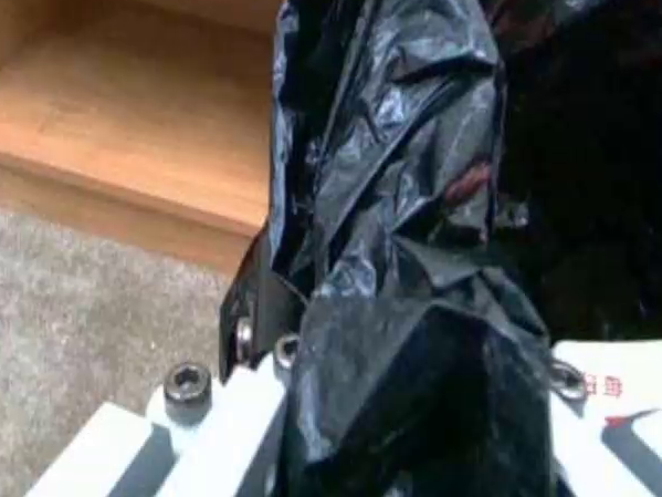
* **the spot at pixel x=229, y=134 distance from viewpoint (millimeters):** 575
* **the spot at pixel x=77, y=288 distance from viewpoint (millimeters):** 502
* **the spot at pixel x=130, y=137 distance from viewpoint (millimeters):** 539
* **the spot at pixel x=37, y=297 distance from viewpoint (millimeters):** 488
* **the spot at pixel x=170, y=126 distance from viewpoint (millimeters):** 564
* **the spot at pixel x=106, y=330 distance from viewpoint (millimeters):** 484
